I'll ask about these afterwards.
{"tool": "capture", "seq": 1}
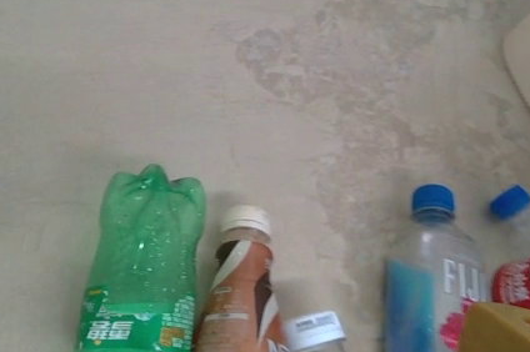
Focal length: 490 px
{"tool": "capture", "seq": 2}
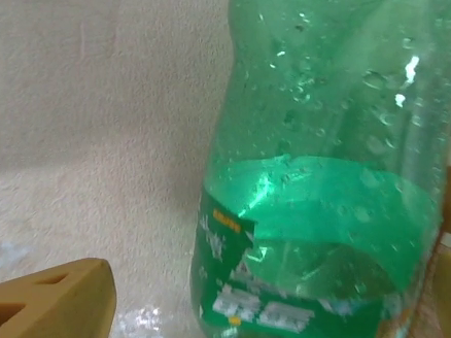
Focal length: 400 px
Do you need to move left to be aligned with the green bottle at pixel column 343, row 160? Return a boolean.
false

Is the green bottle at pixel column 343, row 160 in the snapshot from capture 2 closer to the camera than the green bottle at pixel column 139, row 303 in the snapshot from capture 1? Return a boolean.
true

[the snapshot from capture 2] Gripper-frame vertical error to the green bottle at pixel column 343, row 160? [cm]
3.0 up

